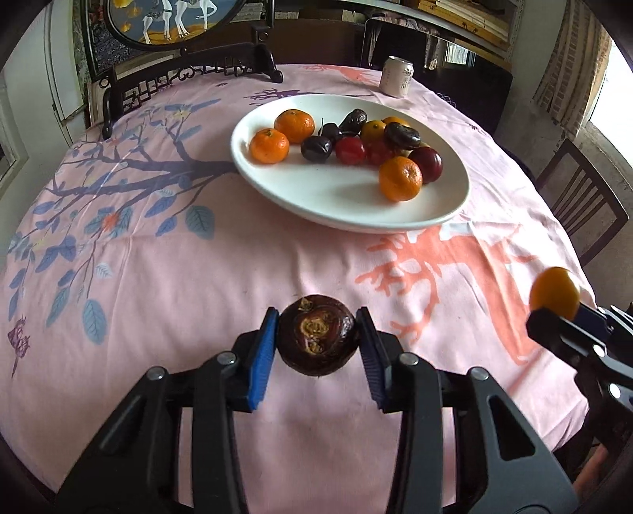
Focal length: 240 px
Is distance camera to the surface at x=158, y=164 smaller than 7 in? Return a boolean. False
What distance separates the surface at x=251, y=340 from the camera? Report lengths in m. Around 0.094 m.
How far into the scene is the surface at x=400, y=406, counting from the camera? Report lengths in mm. Around 66 mm.
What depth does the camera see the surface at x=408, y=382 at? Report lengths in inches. Around 2.7 in.
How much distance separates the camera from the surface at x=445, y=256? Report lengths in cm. Around 19.4 cm.
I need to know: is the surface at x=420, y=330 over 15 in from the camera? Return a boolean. False
